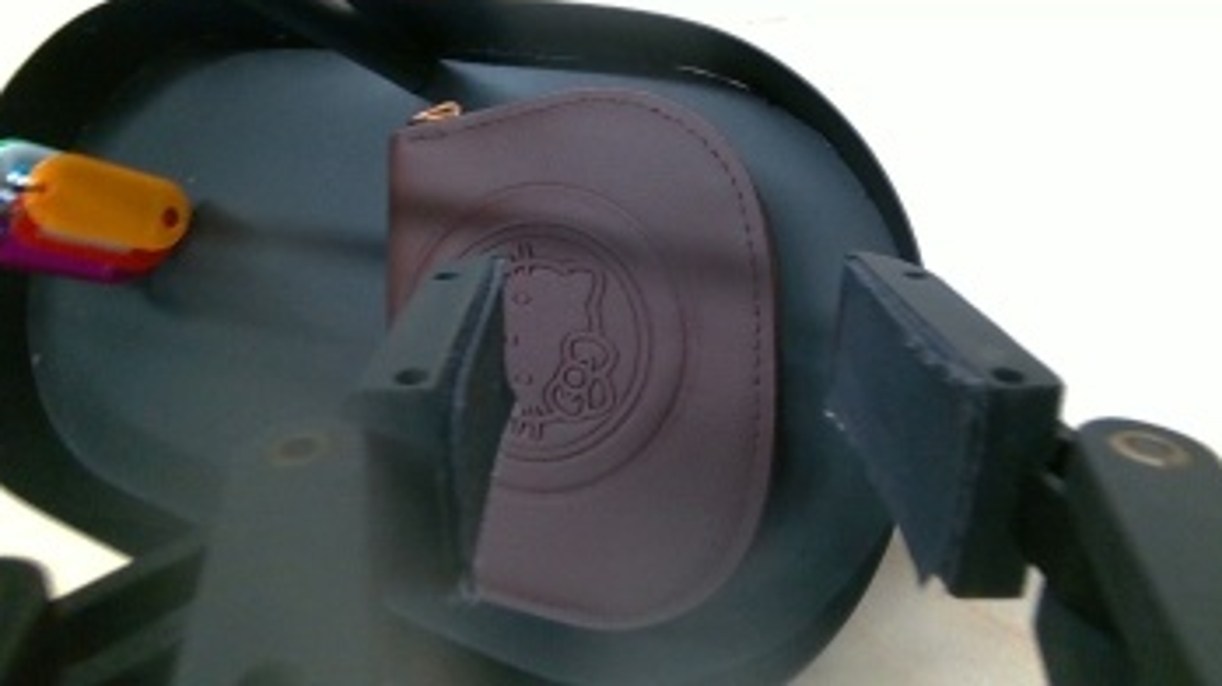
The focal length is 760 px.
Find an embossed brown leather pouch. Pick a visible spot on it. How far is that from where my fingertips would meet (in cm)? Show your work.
Where the fingertips would meet: pixel (664, 309), depth ≈ 11.2 cm
Embossed brown leather pouch: pixel (586, 183), depth ≈ 16.0 cm
Forward = object depth − fingertip depth = 16.0 − 11.2 = 4.8 cm
Right of the fingertips ≈ -1.3 cm
Down from the fingertips ≈ -2.4 cm
Distance = √(forward² + right² + down²) = √(4.8² + (-1.3)² + (-2.4)²) = 5.5 cm
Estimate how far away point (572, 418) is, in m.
0.159
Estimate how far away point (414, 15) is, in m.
0.194
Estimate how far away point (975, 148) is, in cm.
16.3
